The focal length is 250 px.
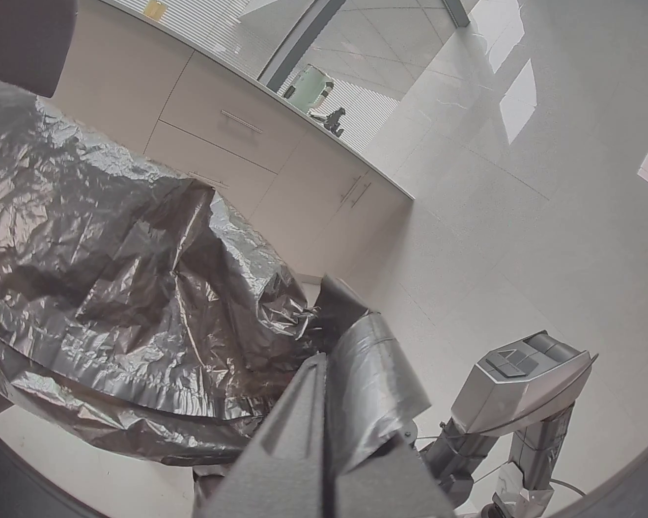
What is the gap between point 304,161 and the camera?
2.958 ft

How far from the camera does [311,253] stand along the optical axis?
1.304 metres

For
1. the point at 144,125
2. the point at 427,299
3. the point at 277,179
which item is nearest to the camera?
the point at 144,125

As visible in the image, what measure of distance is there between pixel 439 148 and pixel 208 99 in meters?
1.217

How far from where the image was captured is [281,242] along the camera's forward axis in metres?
1.153

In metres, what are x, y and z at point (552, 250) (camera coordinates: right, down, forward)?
(0.963, -0.009, 0.836)

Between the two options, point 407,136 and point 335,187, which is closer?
point 335,187

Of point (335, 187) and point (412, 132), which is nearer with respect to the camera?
point (335, 187)

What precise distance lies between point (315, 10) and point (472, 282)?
4.924ft

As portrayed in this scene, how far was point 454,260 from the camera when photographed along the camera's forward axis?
45.26 inches

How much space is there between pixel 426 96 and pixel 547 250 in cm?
118.1

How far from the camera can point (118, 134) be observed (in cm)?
54.7

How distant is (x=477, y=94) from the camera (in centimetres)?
112.0

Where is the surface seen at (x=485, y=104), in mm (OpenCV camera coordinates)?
(901, -834, 1085)

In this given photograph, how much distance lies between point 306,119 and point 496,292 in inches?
41.86

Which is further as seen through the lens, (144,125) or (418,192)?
(418,192)

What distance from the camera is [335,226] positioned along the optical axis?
1.233 metres

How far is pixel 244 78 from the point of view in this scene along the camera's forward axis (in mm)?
608

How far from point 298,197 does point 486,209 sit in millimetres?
885

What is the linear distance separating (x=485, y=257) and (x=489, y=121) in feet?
2.416

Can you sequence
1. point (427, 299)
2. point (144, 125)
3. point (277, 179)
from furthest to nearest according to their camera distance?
point (427, 299) → point (277, 179) → point (144, 125)

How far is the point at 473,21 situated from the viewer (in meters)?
1.123

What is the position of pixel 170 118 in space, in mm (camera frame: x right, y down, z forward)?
(-450, -396, 590)
